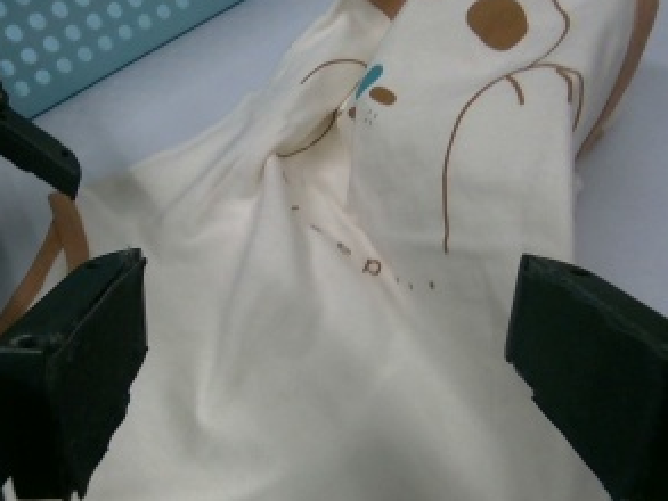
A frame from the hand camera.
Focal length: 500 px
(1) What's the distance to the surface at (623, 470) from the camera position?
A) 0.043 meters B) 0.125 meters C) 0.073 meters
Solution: C
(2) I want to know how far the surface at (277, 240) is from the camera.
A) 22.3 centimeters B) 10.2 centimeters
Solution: A
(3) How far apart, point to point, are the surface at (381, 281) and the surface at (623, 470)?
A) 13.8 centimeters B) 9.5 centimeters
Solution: A
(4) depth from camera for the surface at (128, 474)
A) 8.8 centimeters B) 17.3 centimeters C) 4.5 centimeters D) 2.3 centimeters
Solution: B
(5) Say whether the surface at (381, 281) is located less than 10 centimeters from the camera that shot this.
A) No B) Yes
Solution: A
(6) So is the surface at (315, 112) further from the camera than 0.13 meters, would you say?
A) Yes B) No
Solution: A
